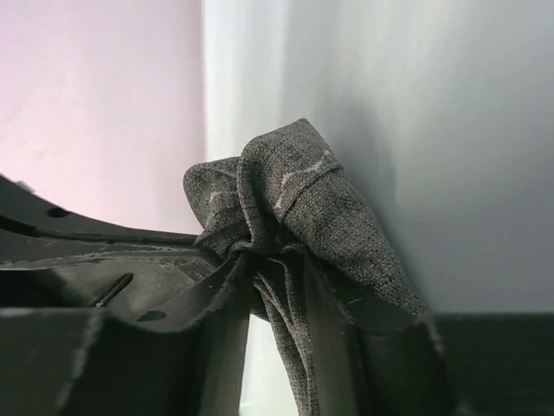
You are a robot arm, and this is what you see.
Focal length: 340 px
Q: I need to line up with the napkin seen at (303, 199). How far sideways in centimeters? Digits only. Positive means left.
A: -0.7
